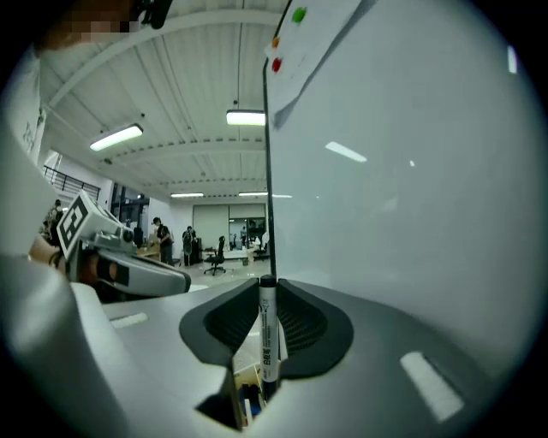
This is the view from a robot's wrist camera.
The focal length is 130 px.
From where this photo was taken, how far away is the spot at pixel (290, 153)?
Its depth is about 14.6 centimeters.
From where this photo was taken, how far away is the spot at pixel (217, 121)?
Its depth is about 167.1 centimeters.
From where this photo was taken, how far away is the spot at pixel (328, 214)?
Its depth is about 9.0 centimeters.
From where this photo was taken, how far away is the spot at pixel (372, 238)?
Its depth is about 5.7 centimeters.
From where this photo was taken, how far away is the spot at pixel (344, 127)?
Its depth is about 6.7 centimeters.
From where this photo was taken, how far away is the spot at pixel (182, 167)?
Its depth is about 278.3 centimeters.
